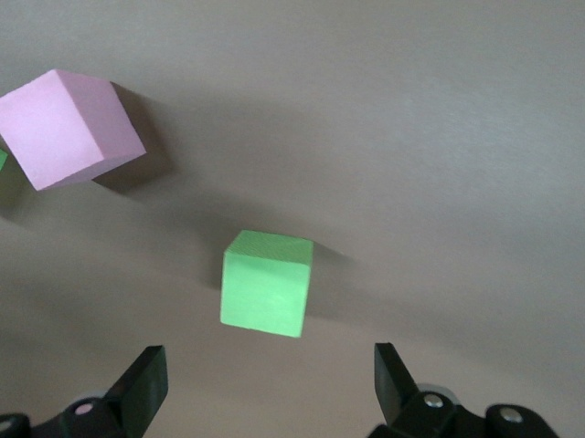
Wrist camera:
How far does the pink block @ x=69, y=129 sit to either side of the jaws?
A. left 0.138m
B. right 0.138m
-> A
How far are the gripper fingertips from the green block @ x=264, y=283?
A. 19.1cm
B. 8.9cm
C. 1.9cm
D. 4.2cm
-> B
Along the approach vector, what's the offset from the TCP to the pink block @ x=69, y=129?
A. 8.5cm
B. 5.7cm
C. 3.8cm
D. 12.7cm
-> A
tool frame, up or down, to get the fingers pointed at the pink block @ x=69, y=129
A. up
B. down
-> A
